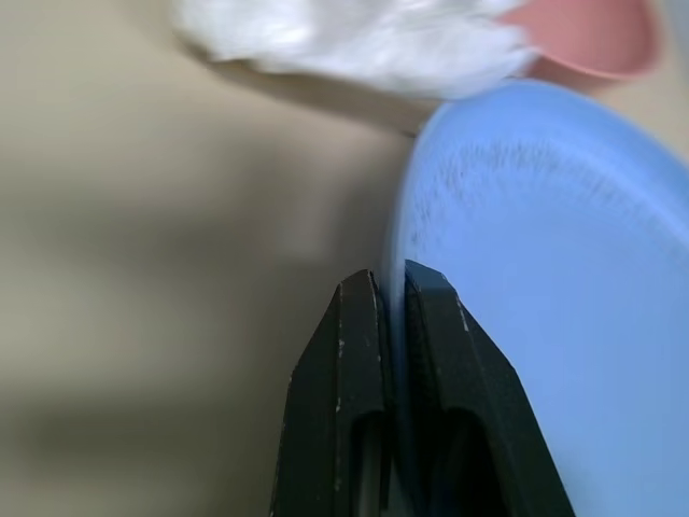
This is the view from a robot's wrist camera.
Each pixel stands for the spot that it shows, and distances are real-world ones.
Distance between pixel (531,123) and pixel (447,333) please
12 cm.
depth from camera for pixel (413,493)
7 cm.
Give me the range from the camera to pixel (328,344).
7 cm.
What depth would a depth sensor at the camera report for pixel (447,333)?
7 cm.
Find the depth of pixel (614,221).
18 cm.
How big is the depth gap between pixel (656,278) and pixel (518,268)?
4 cm.
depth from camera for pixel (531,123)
16 cm.
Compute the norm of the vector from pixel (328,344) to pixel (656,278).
18 cm.
